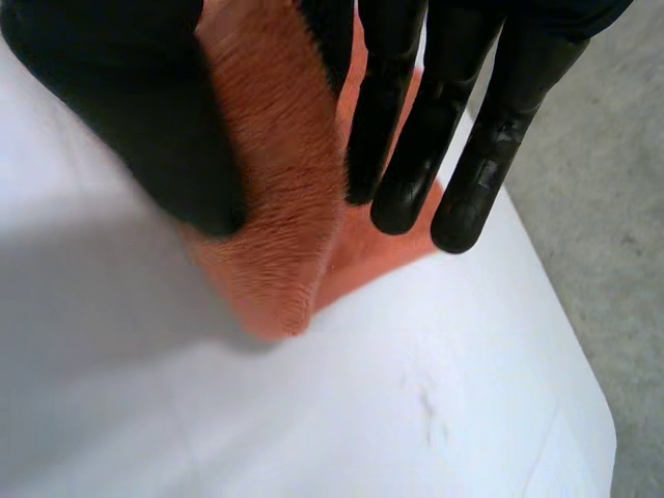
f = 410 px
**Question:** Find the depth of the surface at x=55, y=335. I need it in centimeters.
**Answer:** 14.5 centimeters

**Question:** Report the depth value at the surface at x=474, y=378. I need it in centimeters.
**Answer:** 33.1 centimeters

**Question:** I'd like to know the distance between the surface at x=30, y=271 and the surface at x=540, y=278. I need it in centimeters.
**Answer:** 56.0 centimeters

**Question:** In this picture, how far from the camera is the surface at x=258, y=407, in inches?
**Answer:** 7.5 inches

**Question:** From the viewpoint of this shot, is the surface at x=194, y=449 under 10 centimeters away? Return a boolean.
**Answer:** false

